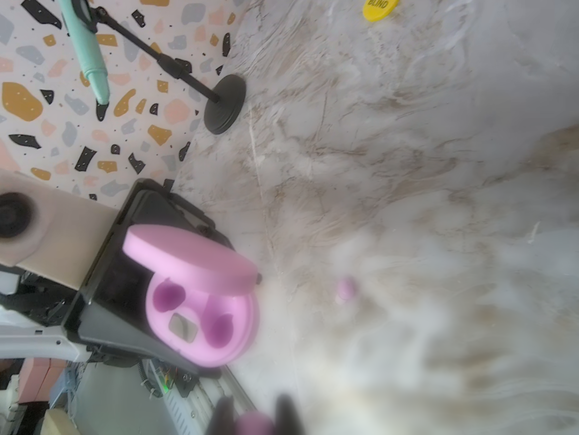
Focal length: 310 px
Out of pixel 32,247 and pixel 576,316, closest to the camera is pixel 32,247.
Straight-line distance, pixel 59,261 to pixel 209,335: 0.099 m.
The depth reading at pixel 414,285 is 0.314 m.
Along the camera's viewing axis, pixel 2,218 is 0.113 m out.
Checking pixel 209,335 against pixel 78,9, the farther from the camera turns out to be pixel 78,9.
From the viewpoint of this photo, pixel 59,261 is 0.152 m away.
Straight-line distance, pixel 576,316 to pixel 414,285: 0.111 m.
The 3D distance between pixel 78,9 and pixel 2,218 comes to 0.427 m.
